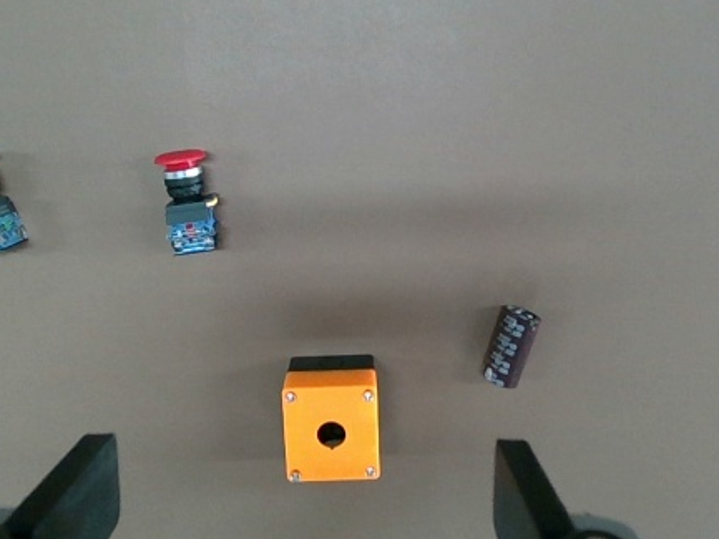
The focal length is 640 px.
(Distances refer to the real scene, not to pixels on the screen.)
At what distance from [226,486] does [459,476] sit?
0.207 meters

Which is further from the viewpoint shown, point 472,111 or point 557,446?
point 557,446

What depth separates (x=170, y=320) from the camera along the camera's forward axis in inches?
21.32

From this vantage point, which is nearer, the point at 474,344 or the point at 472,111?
the point at 472,111

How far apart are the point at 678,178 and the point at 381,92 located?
25.0 centimetres

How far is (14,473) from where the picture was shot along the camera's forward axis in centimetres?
57.9

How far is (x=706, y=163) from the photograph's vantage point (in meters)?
0.510

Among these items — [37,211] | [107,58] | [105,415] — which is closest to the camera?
[107,58]

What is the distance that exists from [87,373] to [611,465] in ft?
1.526

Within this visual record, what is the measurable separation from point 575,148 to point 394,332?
0.210 meters

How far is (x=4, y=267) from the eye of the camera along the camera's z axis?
52.7cm

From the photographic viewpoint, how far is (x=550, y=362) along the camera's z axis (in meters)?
0.555

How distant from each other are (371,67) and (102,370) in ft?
1.115

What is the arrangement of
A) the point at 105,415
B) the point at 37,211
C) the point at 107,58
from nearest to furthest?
the point at 107,58
the point at 37,211
the point at 105,415

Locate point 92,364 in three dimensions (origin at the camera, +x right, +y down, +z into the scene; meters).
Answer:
(-0.228, 0.080, 0.551)

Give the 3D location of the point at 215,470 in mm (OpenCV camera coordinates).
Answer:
(-128, 177, 580)

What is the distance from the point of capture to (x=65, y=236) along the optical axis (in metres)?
0.521

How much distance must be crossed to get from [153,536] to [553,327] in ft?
1.323

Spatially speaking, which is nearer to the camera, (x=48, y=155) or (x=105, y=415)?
(x=48, y=155)

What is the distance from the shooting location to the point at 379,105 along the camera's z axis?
495 mm

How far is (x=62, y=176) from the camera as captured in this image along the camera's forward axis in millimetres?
507

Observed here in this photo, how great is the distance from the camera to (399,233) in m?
0.523

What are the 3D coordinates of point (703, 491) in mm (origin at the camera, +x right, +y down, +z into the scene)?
(309, 199, 591)
